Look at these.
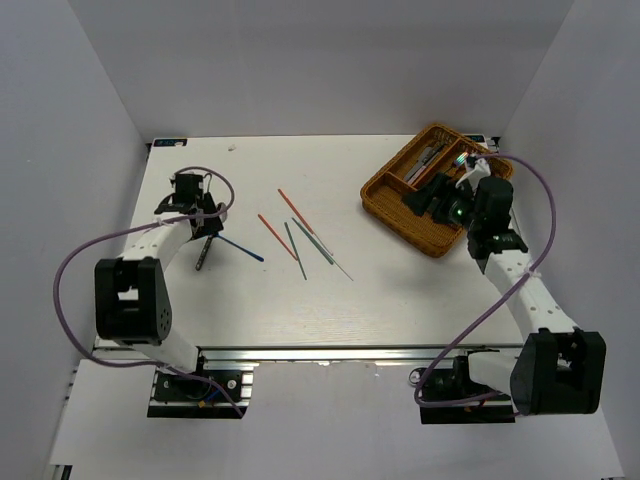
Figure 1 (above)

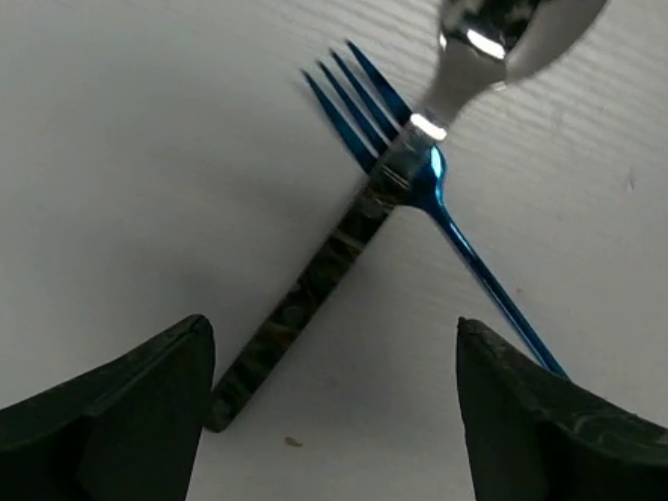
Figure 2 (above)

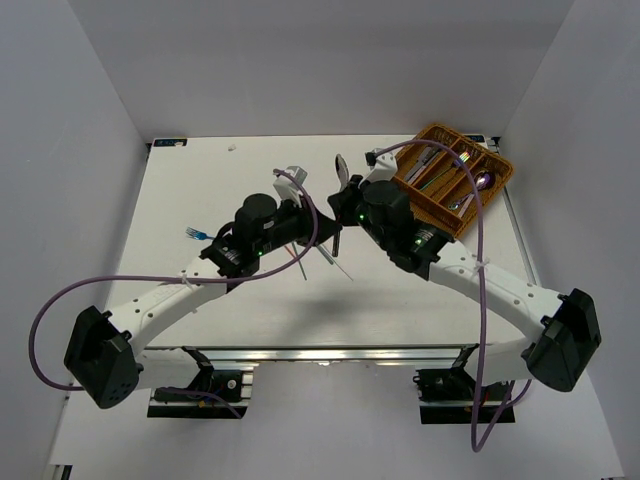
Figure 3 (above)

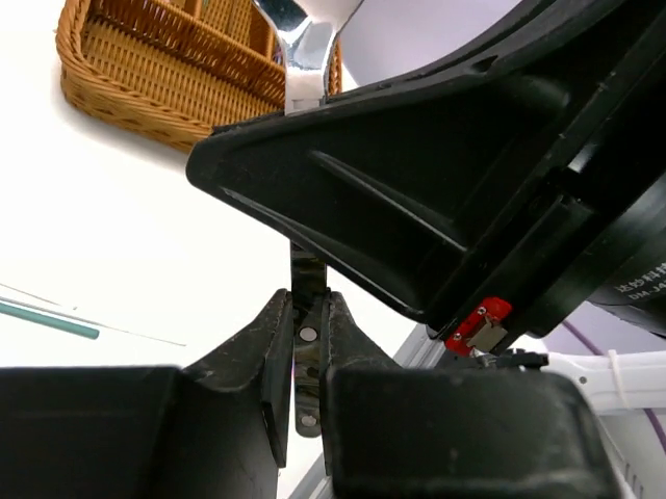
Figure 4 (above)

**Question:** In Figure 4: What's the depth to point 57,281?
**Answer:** 31.7cm or so.

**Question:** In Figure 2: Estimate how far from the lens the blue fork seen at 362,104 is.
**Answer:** Estimated at 19.3cm.

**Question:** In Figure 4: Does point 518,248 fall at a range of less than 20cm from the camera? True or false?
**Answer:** true

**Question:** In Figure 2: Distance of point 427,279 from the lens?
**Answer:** The depth is 20.7cm.

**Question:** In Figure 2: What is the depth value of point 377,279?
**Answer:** Approximately 20.8cm.

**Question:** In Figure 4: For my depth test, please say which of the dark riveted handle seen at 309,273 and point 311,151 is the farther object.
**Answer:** Farther: the dark riveted handle seen at 309,273

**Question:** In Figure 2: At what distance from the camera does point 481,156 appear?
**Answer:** Close to 19.6cm.

